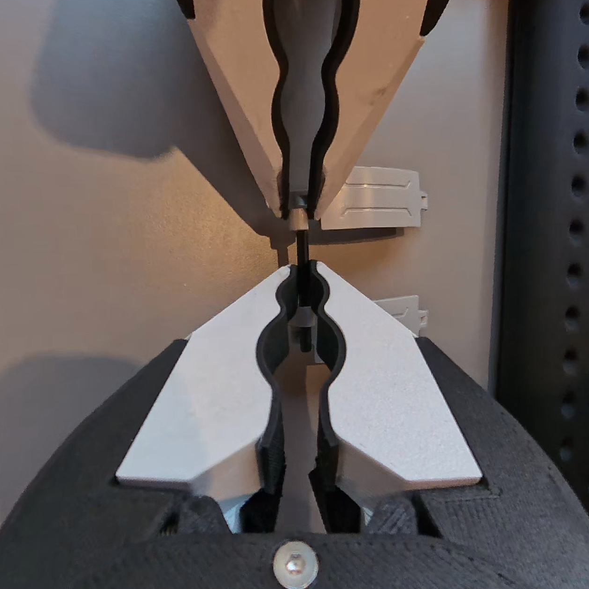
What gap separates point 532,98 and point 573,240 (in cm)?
7.3

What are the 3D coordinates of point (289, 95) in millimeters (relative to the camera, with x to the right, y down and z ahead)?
(-2, -83, 161)

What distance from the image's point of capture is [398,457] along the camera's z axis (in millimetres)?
66

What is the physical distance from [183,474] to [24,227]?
11.2 cm

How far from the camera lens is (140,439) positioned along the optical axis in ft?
0.235

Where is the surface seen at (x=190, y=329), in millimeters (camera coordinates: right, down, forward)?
(-40, 14, 149)

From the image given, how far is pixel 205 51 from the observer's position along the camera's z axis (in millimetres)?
106

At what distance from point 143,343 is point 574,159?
215 millimetres

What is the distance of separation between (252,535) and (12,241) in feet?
0.424

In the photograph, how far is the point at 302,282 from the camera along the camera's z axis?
5.44 inches

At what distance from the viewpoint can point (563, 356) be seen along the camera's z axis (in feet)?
0.599

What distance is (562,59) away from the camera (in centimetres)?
18.1

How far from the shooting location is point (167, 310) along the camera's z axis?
146 millimetres

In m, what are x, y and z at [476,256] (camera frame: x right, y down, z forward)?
(0.094, -0.019, 0.193)

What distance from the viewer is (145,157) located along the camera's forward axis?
0.144 metres

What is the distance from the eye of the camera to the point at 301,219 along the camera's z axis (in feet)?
0.460

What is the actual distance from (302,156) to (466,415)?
0.125 metres
